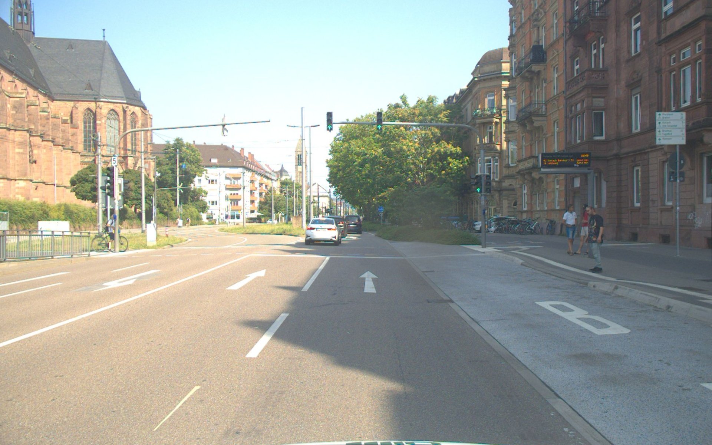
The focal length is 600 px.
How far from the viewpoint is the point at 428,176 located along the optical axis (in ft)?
235

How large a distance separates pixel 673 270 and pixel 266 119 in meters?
17.8

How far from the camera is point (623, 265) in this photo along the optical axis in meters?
16.8

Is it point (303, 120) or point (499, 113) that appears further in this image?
point (499, 113)

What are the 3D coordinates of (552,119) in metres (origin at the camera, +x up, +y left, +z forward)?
(6.54, -13.16, 41.39)

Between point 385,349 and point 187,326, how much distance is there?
3.00 meters

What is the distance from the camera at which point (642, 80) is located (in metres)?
28.5

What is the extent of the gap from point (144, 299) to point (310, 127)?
38705 millimetres

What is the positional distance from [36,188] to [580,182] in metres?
68.5

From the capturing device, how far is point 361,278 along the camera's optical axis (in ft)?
49.4

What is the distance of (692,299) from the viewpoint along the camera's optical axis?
918 centimetres

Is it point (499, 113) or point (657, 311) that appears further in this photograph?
point (499, 113)

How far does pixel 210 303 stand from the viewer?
34.7ft

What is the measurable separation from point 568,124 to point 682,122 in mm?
12316

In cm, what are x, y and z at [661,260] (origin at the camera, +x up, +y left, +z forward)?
(-118, -899, 1797)

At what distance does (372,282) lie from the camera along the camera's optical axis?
14.3 meters

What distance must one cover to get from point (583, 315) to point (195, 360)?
5.80 meters

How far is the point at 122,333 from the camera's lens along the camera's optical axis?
777 cm

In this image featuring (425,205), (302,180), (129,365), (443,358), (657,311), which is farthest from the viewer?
(302,180)

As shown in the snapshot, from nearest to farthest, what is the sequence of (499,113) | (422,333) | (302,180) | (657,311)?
(422,333) < (657,311) < (302,180) < (499,113)

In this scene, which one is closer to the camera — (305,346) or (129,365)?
(129,365)

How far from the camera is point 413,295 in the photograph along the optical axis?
39.9ft

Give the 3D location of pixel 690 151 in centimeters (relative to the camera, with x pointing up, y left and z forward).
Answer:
(252, -1293, 2358)
